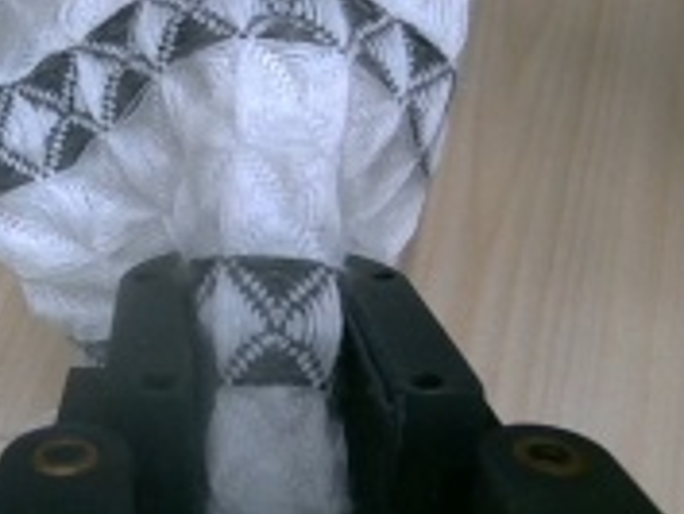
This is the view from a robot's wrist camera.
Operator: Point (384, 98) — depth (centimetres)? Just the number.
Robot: 10.2
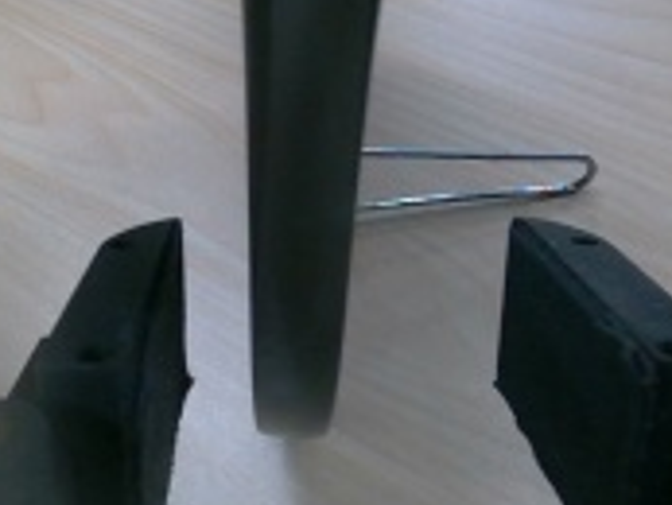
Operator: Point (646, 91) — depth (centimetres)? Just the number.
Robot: 25.0
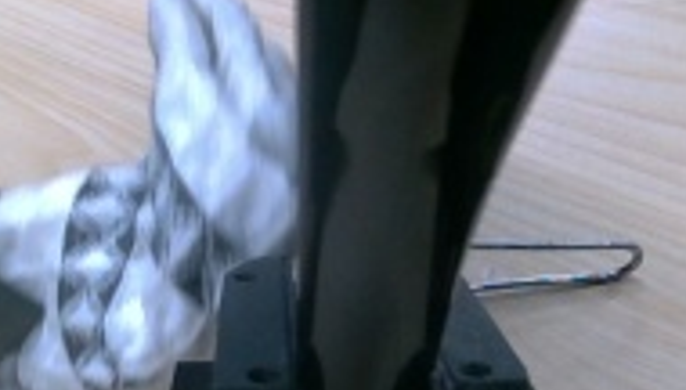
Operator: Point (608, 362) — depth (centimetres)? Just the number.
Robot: 19.0
